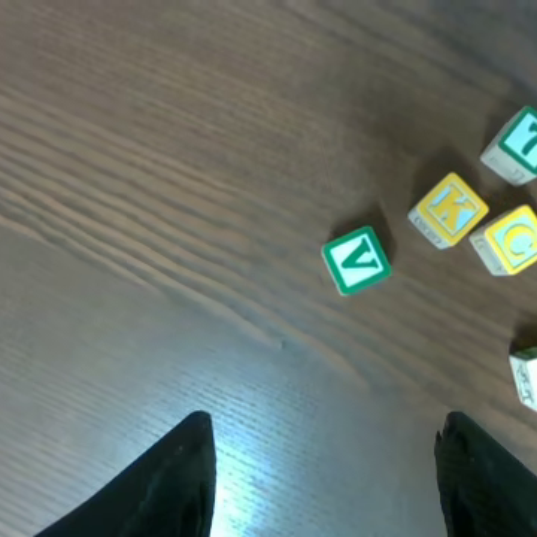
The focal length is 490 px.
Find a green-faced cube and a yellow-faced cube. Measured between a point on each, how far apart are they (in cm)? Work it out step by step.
Green-faced cube: pixel (357, 263), depth ≈ 26.7 cm
Yellow-faced cube: pixel (449, 209), depth ≈ 26.8 cm
Difference in the image plane ≈ 5.9 cm
Depth difference = 26.8 - 26.7 = 0.1 cm
Distance = √(difference in the image plane² + depth difference²) = √(5.9² + 0.1²) = 5.9 cm
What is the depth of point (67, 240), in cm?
29.7
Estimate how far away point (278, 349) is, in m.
0.29
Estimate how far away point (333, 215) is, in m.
0.30
